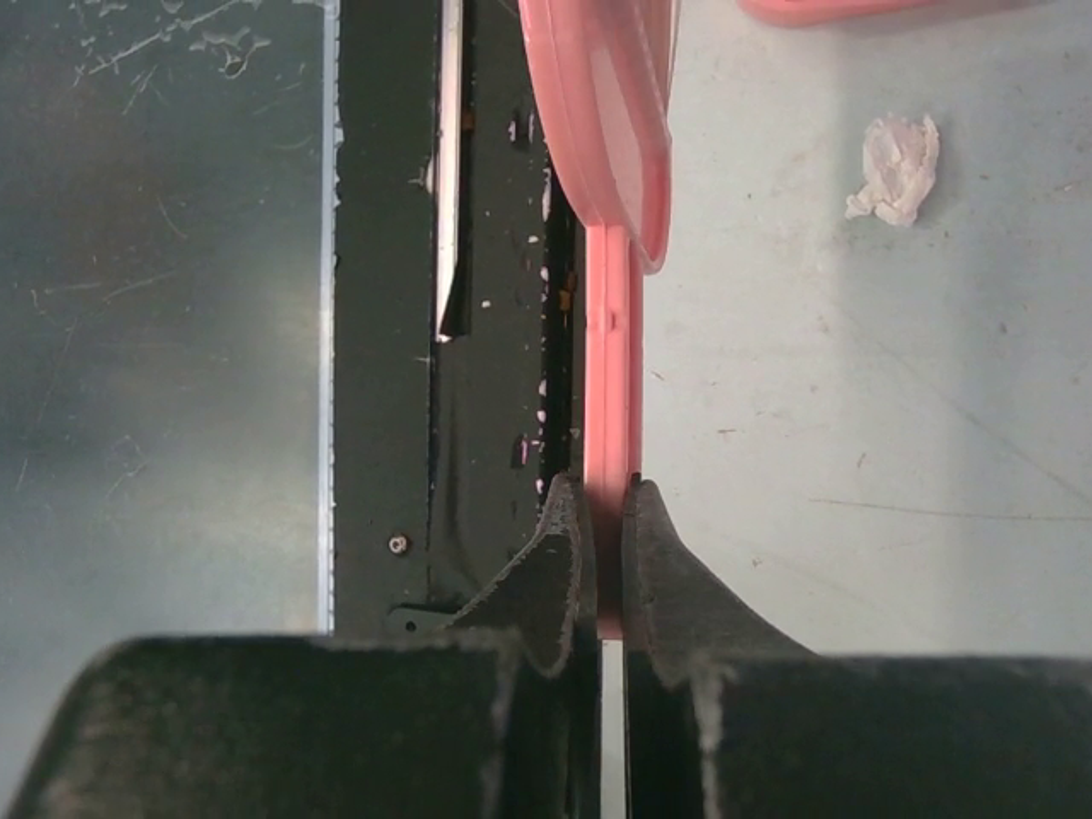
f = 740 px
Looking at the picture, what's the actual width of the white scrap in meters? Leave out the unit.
0.029
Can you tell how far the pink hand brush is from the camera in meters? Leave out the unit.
0.139
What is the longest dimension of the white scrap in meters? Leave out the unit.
0.040
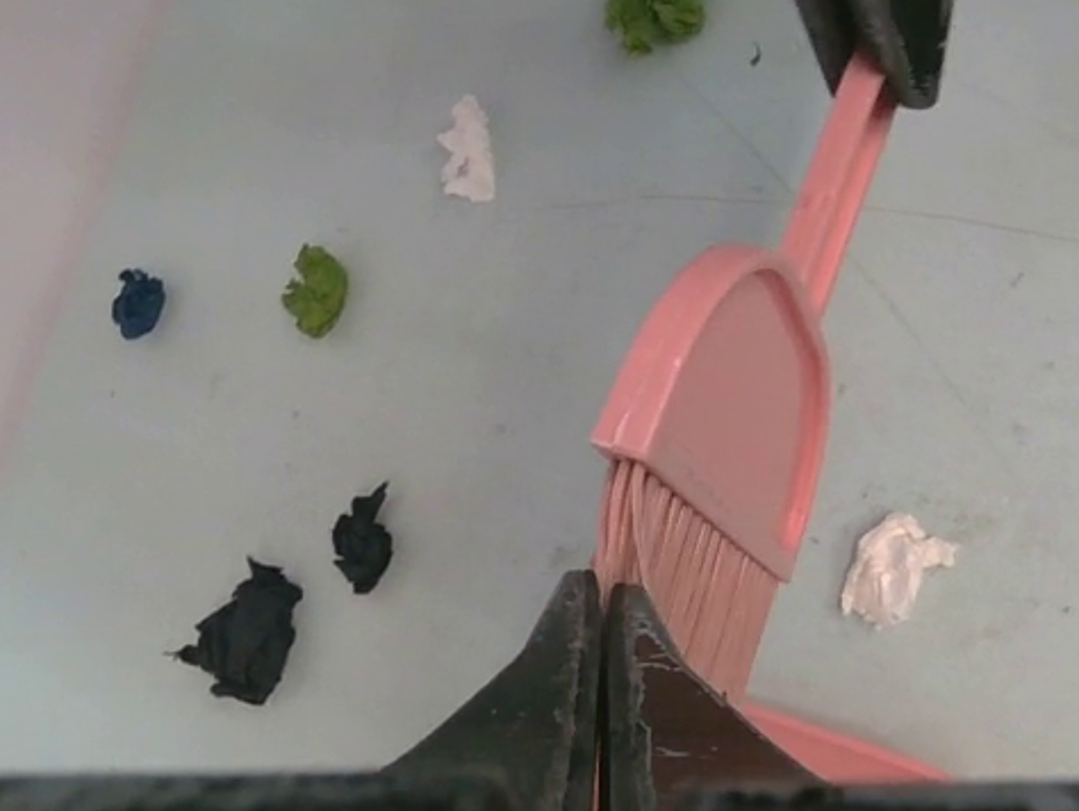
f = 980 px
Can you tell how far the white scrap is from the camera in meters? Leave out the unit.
0.358
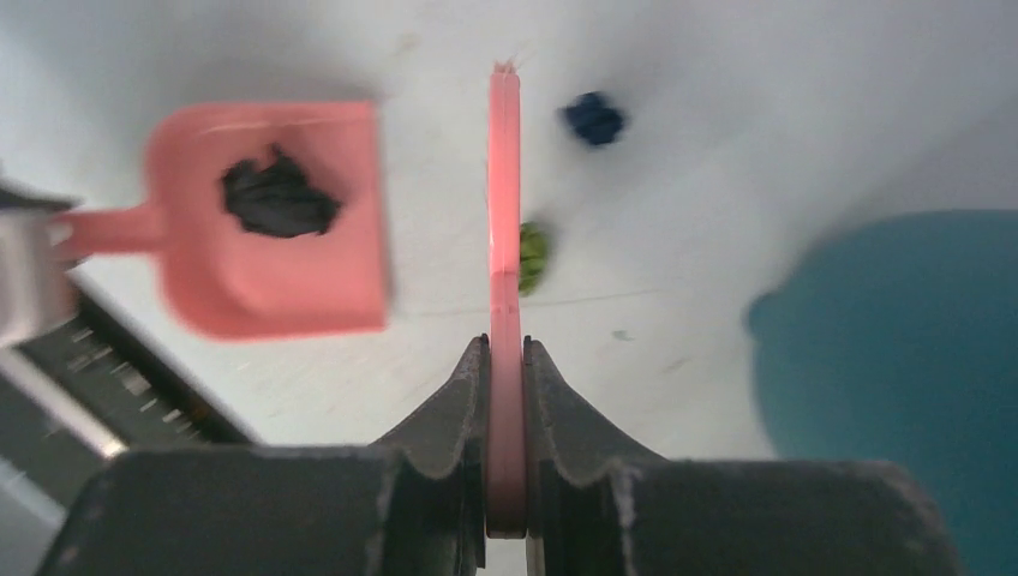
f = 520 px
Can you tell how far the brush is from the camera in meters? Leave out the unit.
0.159
